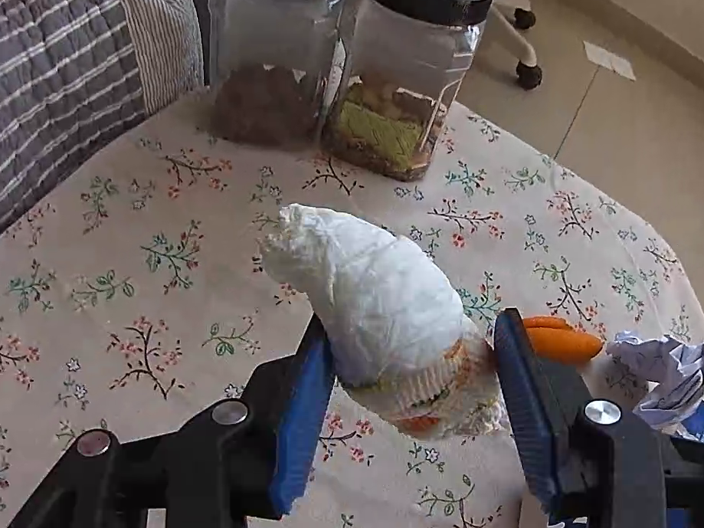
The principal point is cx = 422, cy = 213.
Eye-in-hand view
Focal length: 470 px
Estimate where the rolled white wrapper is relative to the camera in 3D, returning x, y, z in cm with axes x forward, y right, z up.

10.6, -0.7, -2.1

